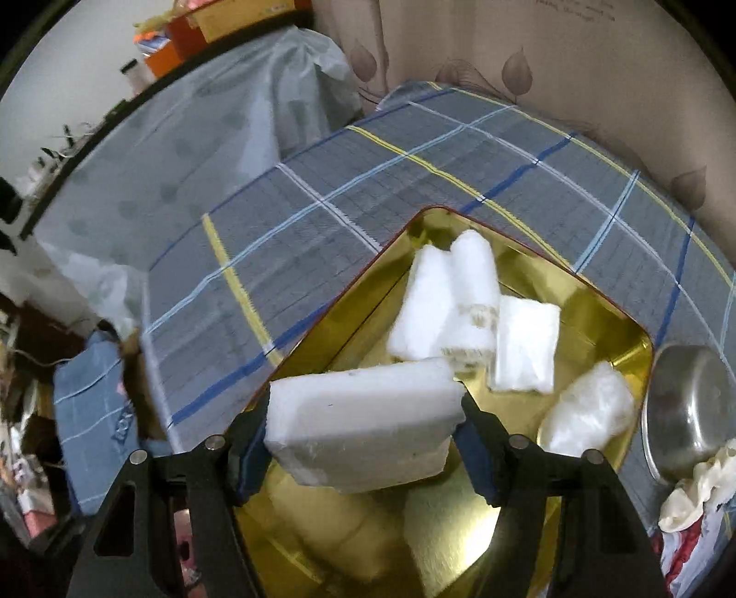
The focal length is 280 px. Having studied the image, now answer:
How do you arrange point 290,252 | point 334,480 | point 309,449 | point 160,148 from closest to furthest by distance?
point 309,449
point 334,480
point 290,252
point 160,148

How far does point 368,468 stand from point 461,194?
0.229 m

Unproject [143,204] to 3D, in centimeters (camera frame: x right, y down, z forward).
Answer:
(-55.0, -26.7, 50.0)

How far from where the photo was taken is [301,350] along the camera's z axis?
14.0cm

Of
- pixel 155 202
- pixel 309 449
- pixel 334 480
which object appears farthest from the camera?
pixel 155 202

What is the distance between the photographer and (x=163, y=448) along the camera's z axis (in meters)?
0.343

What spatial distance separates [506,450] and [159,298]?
312mm

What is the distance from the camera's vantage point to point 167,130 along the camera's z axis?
423 millimetres

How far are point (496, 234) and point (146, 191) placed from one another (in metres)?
0.739

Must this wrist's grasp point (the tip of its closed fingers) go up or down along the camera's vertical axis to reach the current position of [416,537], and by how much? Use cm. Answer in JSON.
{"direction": "down", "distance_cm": 9.3}

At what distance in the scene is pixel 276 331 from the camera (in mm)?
197

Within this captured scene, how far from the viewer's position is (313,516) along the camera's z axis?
0.137 metres

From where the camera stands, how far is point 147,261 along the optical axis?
1.943 feet

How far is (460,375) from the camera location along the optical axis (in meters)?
0.161

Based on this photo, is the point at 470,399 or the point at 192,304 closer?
the point at 470,399

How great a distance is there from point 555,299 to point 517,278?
0.030 m

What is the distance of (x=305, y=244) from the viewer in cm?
23.1

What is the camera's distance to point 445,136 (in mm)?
278

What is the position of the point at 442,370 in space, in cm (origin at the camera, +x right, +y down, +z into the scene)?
(2.8, 2.1, 9.9)

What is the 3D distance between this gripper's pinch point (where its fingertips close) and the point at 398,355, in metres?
0.034

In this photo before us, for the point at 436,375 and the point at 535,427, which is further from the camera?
the point at 535,427

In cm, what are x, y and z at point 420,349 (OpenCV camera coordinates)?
(2.8, 2.0, 14.7)

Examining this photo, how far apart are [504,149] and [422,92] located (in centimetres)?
21.4

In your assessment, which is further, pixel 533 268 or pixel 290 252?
pixel 290 252

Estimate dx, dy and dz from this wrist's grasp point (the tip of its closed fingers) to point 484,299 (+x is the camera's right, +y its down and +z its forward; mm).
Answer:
(60, -43, 8)

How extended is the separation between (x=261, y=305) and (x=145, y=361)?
0.136 metres

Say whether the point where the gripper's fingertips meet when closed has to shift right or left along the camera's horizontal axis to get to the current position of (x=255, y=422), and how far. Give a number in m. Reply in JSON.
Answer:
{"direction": "left", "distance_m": 0.038}
